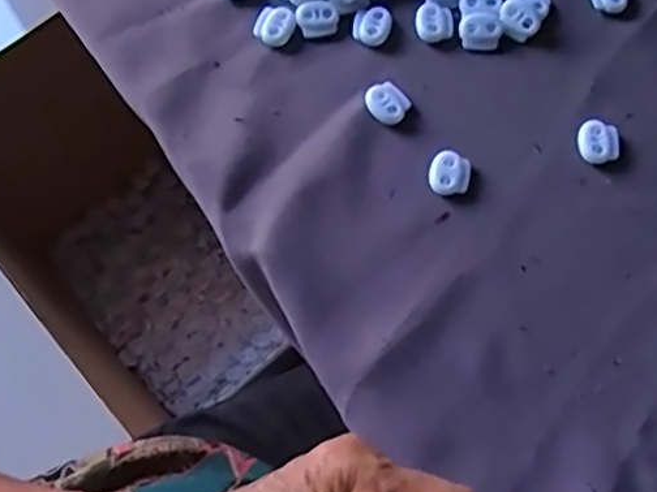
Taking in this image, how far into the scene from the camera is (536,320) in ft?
1.119

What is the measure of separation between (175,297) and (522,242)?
1.892 feet

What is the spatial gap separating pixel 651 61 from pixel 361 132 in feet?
0.506

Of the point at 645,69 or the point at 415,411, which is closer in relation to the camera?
the point at 415,411

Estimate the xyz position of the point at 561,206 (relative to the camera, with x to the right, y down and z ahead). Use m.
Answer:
(0.111, -0.019, 0.359)

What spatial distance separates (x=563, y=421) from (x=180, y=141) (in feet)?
0.728

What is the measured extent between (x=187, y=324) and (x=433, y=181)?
0.546 metres

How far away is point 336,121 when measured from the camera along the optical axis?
1.234 feet

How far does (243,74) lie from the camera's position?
1.271 feet

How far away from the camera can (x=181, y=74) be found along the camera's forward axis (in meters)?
0.387

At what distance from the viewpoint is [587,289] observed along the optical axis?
34.5 cm

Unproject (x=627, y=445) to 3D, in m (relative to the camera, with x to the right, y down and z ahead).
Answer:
(0.129, 0.086, 0.324)

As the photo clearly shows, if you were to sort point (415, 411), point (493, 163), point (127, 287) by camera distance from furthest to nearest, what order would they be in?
point (127, 287) > point (493, 163) > point (415, 411)

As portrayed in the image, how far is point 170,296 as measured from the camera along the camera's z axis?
0.863 meters

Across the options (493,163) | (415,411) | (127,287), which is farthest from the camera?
(127,287)

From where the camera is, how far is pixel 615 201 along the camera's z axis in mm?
359

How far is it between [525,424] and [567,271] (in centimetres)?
7.3

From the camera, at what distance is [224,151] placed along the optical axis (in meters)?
0.373

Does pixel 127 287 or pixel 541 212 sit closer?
pixel 541 212

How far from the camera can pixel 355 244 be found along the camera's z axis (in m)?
0.354

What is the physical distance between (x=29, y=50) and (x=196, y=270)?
0.309 m

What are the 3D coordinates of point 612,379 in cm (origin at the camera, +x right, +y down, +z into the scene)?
(12.5, 5.9, 33.2)
